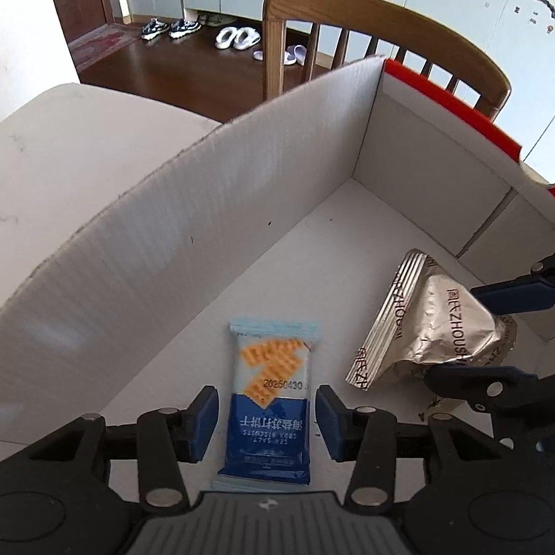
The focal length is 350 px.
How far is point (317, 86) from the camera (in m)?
0.135
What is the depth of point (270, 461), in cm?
16.0
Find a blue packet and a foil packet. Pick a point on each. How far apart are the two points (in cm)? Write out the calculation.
Blue packet: pixel (269, 413), depth ≈ 16.8 cm
Foil packet: pixel (430, 320), depth ≈ 16.4 cm
Gap across the image ≈ 9.3 cm
Depth gap = 16.8 − 16.4 = 0.4 cm
Distance = √(gap across the image² + depth gap²) = √(9.3² + 0.4²) = 9.3 cm
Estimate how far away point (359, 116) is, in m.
0.183
